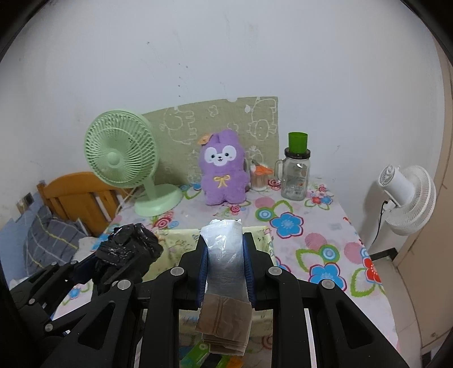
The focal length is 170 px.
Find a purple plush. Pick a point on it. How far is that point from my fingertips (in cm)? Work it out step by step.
Where the fingertips would meet: at (226, 241), depth ≈ 12.9 cm
Purple plush: at (225, 179), depth ≈ 47.0 cm
Forward = object depth − fingertip depth = 47.0 − 12.9 = 34.1 cm
Right of the fingertips ≈ 0.1 cm
Down from the fingertips ≈ -7.5 cm
Total distance = √(forward² + right² + down²) = √(34.1² + 0.1² + (-7.5)²) = 34.9 cm
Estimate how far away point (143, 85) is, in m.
0.450
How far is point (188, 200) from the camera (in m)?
0.540
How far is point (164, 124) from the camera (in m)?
0.527
